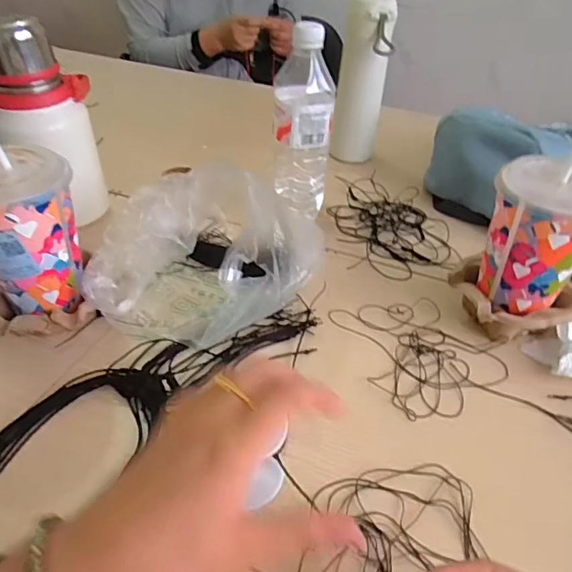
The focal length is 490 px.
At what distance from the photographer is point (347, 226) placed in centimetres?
62.8

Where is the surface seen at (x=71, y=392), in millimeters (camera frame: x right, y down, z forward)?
(-182, 90, 413)

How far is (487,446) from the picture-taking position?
390 millimetres

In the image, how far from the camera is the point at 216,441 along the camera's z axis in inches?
9.06

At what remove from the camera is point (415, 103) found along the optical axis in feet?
5.674

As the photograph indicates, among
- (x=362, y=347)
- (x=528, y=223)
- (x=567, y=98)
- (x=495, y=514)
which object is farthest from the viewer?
(x=567, y=98)

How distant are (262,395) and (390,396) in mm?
208

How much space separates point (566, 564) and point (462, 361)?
0.178 m

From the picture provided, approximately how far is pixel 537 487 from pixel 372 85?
559 mm

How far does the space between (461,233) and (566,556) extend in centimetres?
38.9

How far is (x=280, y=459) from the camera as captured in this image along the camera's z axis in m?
0.368

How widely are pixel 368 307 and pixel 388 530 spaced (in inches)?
9.03

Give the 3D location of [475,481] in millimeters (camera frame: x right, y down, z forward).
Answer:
(143, 147, 366)

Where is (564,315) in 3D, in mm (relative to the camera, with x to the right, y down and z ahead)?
(259, 28, 452)

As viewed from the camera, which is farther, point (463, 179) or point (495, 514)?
point (463, 179)

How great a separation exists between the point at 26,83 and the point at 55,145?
0.067 metres

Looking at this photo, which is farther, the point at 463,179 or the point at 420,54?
the point at 420,54

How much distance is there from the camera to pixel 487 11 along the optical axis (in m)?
1.477

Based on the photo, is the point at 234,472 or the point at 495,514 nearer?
the point at 234,472

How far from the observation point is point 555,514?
353 mm

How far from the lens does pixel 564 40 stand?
135.9 centimetres

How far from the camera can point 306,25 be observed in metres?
0.507

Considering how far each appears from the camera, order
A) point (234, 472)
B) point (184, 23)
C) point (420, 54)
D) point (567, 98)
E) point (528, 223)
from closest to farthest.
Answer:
point (234, 472)
point (528, 223)
point (184, 23)
point (567, 98)
point (420, 54)
